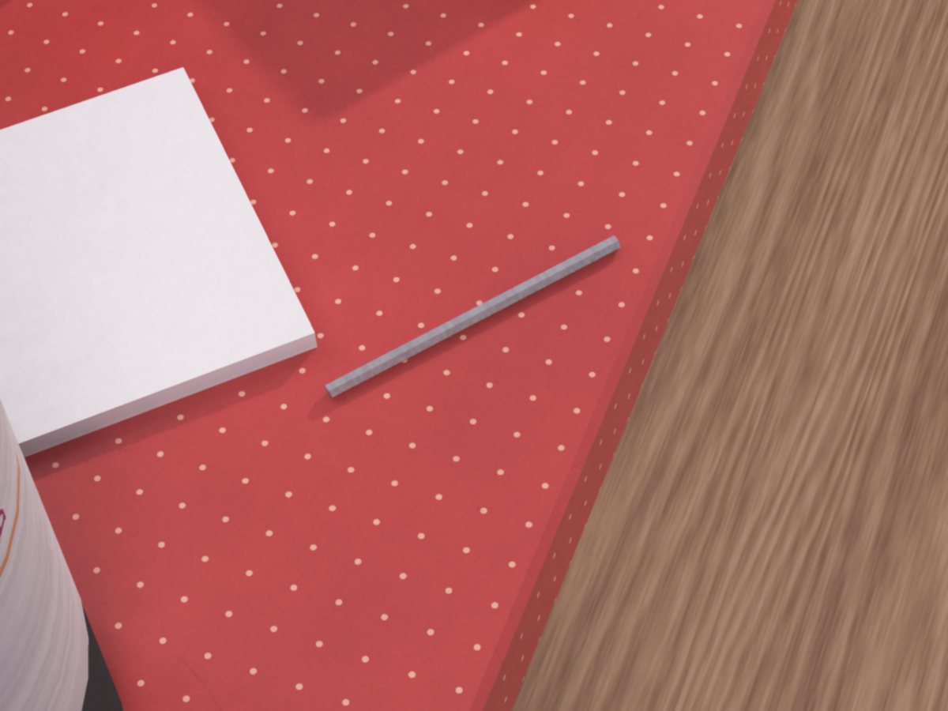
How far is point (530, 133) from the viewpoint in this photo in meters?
0.469

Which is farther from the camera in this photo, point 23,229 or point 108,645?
point 23,229

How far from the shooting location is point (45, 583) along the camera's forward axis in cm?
32.2

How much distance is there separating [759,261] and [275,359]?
3.172 ft

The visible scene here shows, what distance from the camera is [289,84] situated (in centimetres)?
48.0

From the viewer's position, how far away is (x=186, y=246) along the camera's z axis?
447 millimetres

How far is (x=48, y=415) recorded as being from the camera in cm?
42.3

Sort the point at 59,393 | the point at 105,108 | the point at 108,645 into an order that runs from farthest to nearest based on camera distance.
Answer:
1. the point at 105,108
2. the point at 59,393
3. the point at 108,645

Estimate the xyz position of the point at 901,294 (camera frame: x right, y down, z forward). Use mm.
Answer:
(277, -40, 1351)

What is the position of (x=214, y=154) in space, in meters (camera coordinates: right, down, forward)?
(-0.058, -0.045, 0.462)

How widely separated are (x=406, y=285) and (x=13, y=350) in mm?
83

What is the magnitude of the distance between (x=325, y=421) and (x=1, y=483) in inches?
5.27

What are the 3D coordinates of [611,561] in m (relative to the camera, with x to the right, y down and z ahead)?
(0.082, 0.123, 1.246)

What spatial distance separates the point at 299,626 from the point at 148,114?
13.3cm

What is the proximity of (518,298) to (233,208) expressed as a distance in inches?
2.60

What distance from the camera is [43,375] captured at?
0.429 meters

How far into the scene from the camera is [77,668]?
0.343m

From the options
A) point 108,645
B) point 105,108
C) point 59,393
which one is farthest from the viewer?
point 105,108

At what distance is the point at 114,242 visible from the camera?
44.9 cm

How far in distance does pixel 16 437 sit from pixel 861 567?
884mm

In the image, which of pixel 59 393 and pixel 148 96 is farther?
pixel 148 96

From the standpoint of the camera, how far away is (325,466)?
1.377ft
